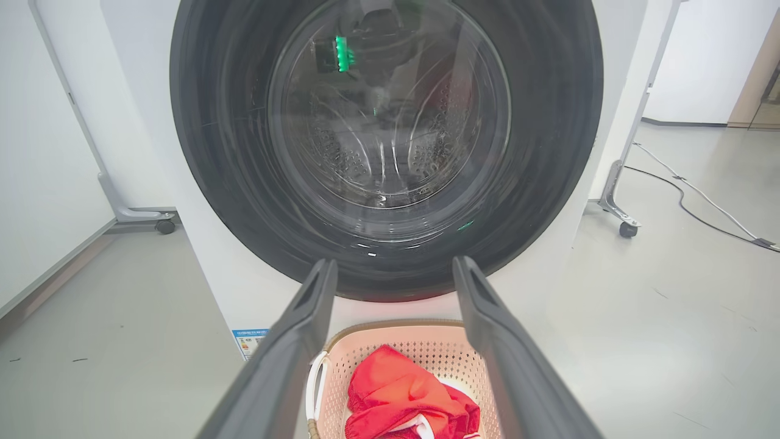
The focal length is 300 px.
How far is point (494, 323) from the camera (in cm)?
6.8
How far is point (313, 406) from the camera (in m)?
0.362
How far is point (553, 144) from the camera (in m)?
0.337
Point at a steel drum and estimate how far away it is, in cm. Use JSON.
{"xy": [377, 152], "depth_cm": 41.6}
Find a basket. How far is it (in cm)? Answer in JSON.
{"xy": [395, 323], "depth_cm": 49.8}
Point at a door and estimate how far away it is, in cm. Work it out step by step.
Pixel: (548, 122)
Endpoints: (183, 151), (590, 151)
Span in the image = 590 - 183 = 407 px
Real span ≈ 45.8 cm
Depth = focal length × real span / span in the image = 300 × 45.8 / 407 = 33.8 cm
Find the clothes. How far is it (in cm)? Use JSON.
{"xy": [395, 396], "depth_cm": 41.2}
